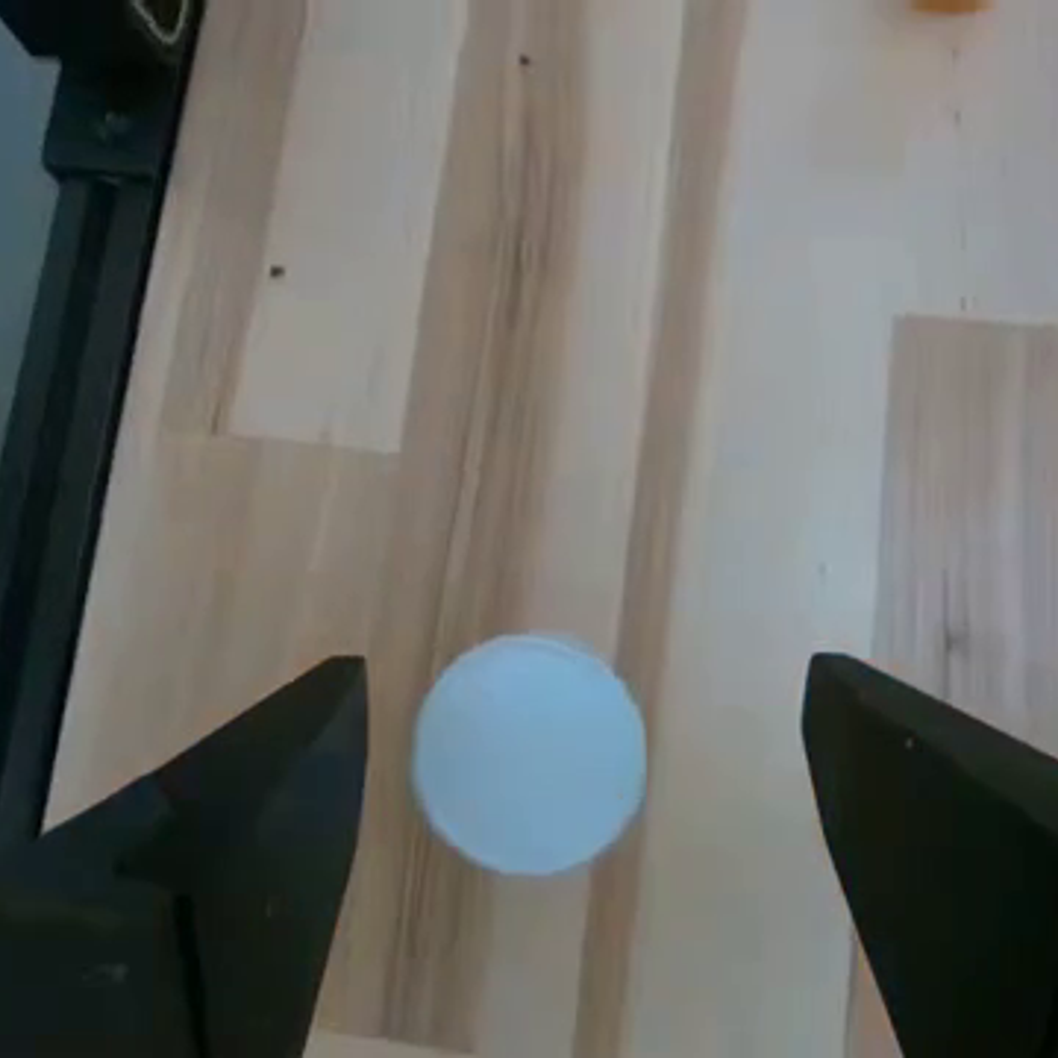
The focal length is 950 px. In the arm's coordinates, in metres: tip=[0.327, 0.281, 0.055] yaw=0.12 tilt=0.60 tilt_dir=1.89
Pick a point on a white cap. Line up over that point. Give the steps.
White cap: at (530, 730)
Going straight down, the gripper lands at: (589, 693)
Offset right in the image ≈ -0.007 m
Offset up in the image ≈ -0.004 m
Image right, in the arm's axes = (cos(yaw), sin(yaw)) = (cos(0.12), sin(0.12)) = (0.993, 0.120)
Image up, in the arm's axes = (-sin(yaw), cos(yaw)) = (-0.120, 0.993)
Move = offset right × image right + offset up × image up = -0.007 × (0.993, 0.120) + (-0.004) × (-0.120, 0.993) = (-0.006, -0.005) m
Goal = tip + move = (0.327, 0.281) + (-0.006, -0.005) = (0.321, 0.276) m
Distance to move = √((-0.006)² + (-0.005)²) = 0.008 m
Already lined up (within 0.02 m)? 0.008 < 0.02, so yes
